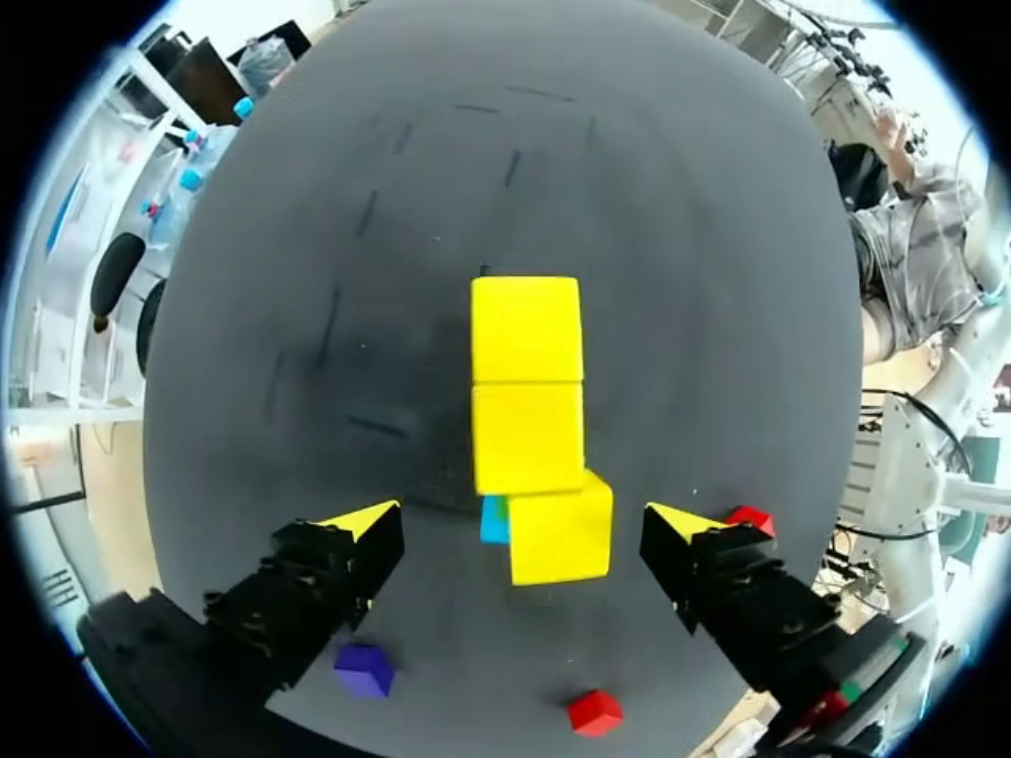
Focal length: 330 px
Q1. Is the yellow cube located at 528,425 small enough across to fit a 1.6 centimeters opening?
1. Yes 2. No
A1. 2

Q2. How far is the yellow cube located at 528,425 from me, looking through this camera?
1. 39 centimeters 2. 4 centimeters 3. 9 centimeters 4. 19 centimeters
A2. 3

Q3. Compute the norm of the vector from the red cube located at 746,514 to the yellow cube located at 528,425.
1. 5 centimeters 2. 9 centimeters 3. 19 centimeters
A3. 3

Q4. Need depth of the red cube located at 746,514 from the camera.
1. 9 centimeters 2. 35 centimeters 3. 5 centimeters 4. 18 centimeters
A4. 4

